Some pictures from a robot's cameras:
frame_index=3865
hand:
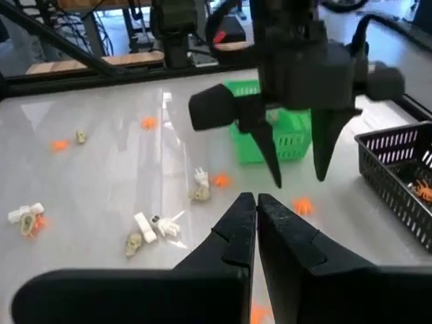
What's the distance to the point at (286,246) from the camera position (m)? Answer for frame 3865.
0.070 m
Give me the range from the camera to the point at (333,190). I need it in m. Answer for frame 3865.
0.347 m
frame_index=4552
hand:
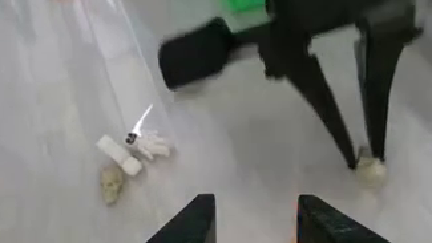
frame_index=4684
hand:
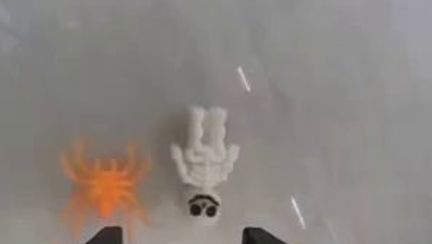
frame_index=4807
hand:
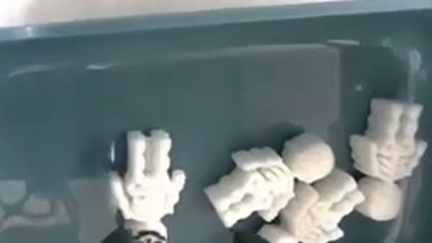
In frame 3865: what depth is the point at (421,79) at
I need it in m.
2.230 m
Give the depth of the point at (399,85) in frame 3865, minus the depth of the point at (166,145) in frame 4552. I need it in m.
-0.063 m
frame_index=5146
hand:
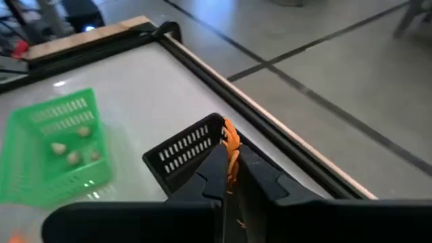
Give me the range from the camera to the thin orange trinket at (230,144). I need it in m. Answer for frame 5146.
0.108 m
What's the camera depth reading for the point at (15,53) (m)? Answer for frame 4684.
0.132 m
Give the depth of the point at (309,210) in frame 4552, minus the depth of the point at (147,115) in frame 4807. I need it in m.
-0.037 m
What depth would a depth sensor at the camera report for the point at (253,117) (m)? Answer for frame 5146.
0.346 m
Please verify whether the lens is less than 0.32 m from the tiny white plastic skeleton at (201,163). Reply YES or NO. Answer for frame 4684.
YES
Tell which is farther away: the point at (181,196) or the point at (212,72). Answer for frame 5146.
the point at (212,72)
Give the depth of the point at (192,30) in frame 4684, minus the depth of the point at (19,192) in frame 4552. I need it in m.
-0.169 m
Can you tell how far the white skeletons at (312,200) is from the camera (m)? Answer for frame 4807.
0.140 m
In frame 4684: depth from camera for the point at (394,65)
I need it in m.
0.154 m
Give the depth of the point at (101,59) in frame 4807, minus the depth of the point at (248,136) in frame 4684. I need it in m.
-0.023 m
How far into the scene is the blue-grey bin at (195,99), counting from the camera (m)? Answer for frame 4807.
0.134 m
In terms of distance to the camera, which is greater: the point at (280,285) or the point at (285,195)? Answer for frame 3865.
the point at (285,195)
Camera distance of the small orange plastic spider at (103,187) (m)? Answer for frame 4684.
0.141 m
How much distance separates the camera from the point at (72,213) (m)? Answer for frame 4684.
0.140 m
